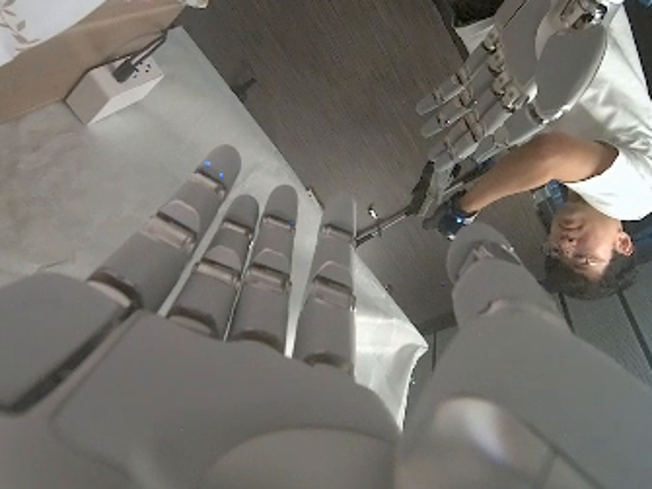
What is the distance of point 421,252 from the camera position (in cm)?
210.8

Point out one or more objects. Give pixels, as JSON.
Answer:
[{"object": "person", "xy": [598, 217]}]

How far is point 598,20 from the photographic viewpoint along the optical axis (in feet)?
1.130

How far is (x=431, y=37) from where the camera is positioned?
164.8 cm

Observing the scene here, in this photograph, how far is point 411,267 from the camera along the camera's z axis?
2.168 m

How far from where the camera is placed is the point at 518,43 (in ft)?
1.268

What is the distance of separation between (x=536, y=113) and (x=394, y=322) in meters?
0.676

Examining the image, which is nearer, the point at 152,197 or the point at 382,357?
the point at 152,197

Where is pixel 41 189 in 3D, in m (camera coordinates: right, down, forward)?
(-0.342, -0.060, 0.489)

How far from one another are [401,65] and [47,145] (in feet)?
4.749

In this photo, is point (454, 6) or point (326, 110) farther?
point (326, 110)

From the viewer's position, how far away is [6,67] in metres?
0.399

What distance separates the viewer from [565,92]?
0.344 m

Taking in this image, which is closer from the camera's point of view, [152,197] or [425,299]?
[152,197]

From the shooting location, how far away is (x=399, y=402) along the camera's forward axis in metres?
0.908

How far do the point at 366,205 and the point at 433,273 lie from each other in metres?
0.454

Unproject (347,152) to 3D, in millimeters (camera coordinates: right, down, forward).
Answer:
(87, -376, 1939)

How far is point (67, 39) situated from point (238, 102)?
0.434 metres
